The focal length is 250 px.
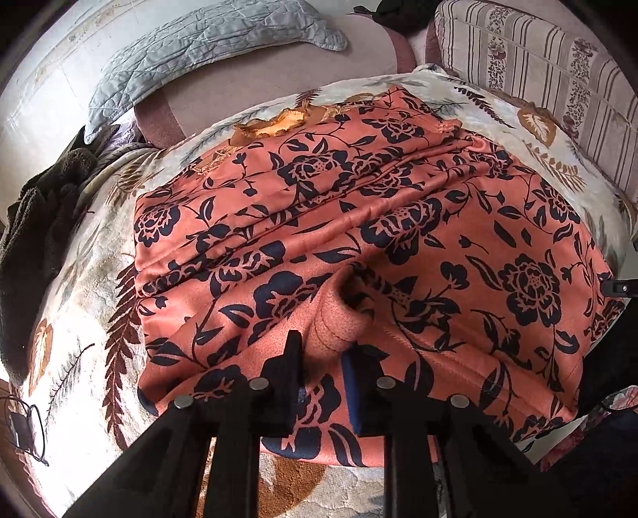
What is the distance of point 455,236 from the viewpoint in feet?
0.591

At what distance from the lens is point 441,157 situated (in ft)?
0.799

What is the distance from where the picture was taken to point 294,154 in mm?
247

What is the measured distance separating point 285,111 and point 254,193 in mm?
232

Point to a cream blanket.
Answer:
(92,287)

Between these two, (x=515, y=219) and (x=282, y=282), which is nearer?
(x=282, y=282)

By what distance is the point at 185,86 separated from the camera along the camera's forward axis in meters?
0.363

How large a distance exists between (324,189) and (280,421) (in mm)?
191

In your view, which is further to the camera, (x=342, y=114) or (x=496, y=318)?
(x=342, y=114)

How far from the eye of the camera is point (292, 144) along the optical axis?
0.251 metres

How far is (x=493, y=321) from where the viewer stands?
0.137 meters

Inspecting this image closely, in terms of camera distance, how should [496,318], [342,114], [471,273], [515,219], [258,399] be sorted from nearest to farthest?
[258,399]
[496,318]
[471,273]
[515,219]
[342,114]

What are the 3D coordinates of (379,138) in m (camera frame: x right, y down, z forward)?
(0.067, -0.146, 0.229)

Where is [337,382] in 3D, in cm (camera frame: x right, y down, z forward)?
(1.1, 5.9, 12.4)

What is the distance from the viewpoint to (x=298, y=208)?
21.1cm

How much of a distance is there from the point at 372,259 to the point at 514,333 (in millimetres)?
121

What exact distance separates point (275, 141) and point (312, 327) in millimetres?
243

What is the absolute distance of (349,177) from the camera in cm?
21.3
